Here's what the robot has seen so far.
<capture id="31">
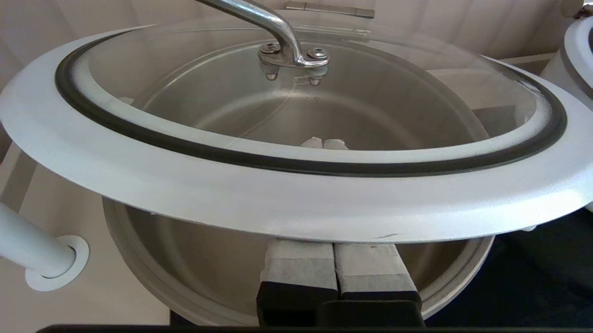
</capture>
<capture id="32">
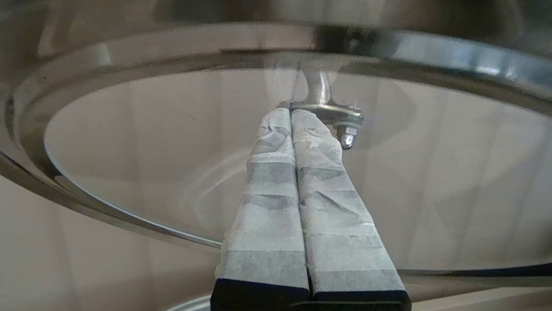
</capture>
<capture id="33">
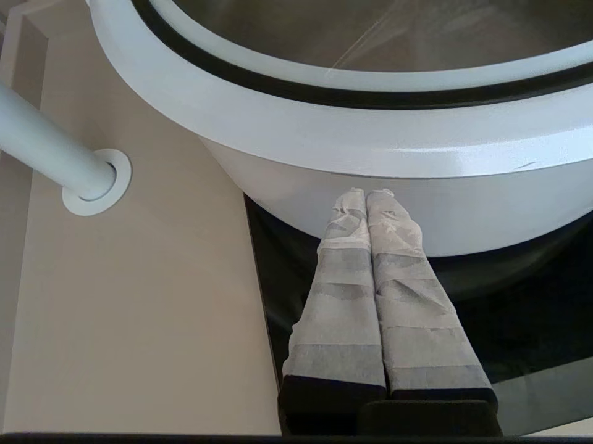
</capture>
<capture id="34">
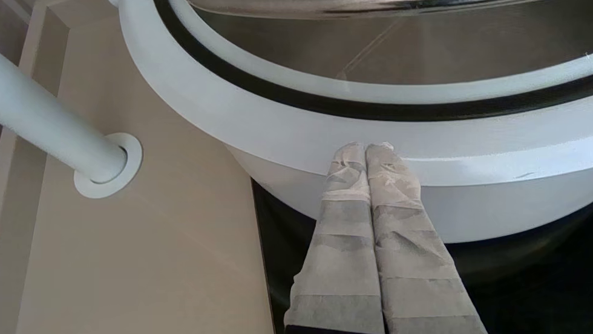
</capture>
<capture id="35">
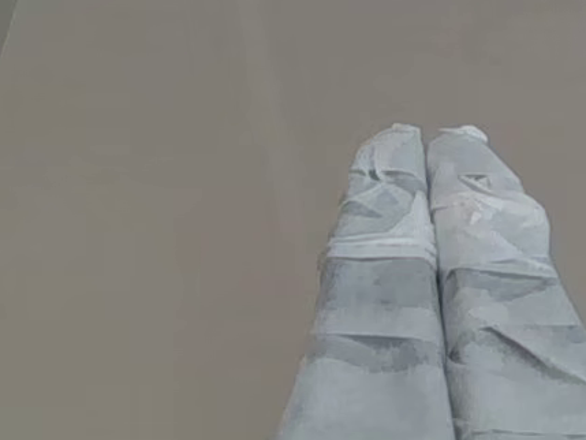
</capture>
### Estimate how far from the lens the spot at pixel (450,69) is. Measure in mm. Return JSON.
{"result_mm": 332}

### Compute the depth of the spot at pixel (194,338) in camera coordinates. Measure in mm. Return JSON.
{"result_mm": 280}

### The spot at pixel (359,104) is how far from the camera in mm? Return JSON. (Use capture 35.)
{"result_mm": 328}

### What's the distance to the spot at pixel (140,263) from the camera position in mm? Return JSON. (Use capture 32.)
{"result_mm": 353}

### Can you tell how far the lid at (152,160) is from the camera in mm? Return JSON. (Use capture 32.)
{"result_mm": 312}

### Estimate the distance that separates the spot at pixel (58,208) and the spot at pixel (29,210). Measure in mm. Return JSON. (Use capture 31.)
{"result_mm": 32}

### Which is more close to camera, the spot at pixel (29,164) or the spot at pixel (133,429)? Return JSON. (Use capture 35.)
{"result": "spot at pixel (133,429)"}

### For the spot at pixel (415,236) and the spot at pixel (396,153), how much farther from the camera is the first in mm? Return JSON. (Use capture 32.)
{"result_mm": 59}

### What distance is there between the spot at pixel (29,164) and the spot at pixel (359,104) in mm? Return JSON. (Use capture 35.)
{"result_mm": 125}

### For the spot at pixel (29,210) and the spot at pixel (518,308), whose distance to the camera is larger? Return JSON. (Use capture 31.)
{"result": "spot at pixel (29,210)"}

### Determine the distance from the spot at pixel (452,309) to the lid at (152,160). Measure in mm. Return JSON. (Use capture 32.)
{"result_mm": 403}

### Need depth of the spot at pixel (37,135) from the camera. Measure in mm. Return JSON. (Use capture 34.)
{"result_mm": 268}

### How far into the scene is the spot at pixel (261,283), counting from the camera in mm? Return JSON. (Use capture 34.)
{"result_mm": 246}

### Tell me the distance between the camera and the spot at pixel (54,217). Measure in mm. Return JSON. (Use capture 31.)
{"result_mm": 344}

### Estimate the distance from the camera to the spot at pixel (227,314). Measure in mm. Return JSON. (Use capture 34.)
{"result_mm": 243}

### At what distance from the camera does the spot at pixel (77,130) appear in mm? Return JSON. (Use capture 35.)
{"result_mm": 345}

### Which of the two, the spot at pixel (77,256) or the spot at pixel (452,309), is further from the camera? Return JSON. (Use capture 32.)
{"result": "spot at pixel (452,309)"}

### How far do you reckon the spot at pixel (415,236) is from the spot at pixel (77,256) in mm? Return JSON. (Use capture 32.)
{"result_mm": 354}

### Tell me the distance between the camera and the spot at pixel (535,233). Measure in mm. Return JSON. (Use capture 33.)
{"result_mm": 209}

